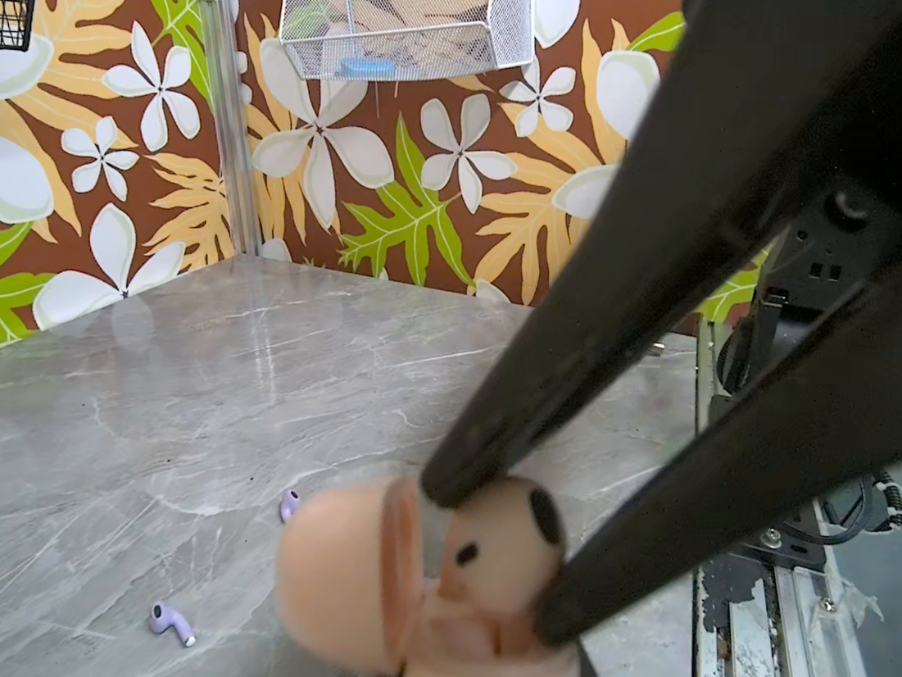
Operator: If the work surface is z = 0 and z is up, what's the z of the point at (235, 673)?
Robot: 0.0 centimetres
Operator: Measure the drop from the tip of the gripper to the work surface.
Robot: 19.4 centimetres
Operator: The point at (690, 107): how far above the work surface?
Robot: 27.7 centimetres
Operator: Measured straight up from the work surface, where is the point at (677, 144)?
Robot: 27.4 centimetres
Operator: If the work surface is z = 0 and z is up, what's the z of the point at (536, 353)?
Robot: 25.4 centimetres
